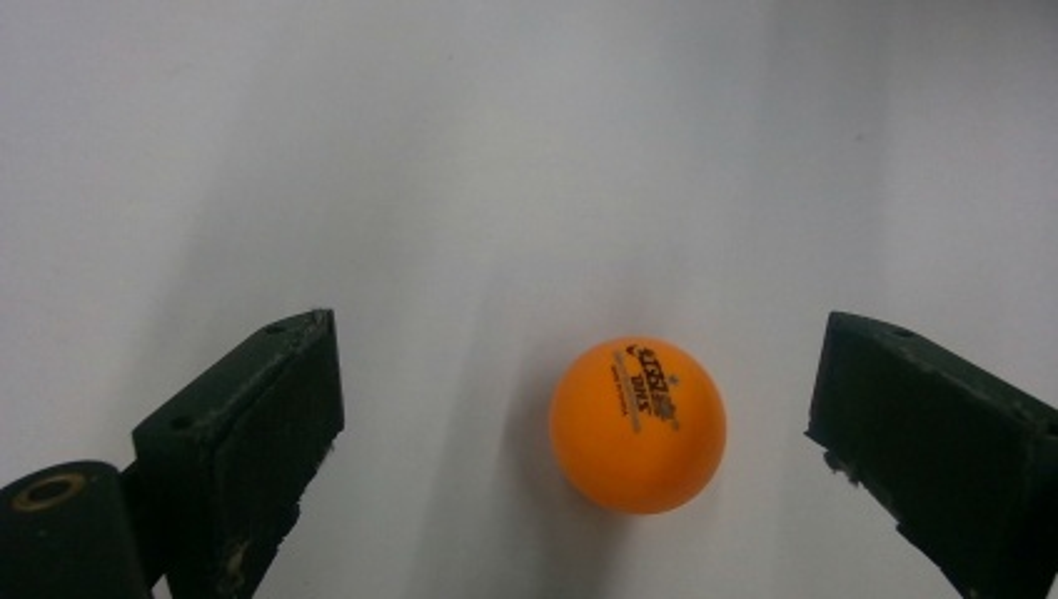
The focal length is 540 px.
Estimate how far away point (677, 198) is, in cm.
16.7
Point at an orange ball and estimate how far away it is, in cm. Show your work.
Location: (637, 405)
Endpoints: (550, 425), (724, 425)
Apparent size = 724 - 550 = 174 px
True size: about 3.7 cm
Distance from the camera = focal length * true size / apparent size = 540 * 3.7 / 174 = 11.5 cm
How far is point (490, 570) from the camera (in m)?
0.138
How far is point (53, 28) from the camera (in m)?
0.177
